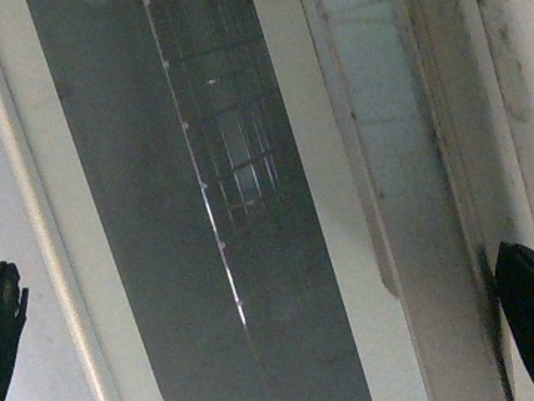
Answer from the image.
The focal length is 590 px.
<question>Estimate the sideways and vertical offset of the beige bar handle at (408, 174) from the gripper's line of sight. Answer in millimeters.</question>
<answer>Right 26mm and up 19mm</answer>
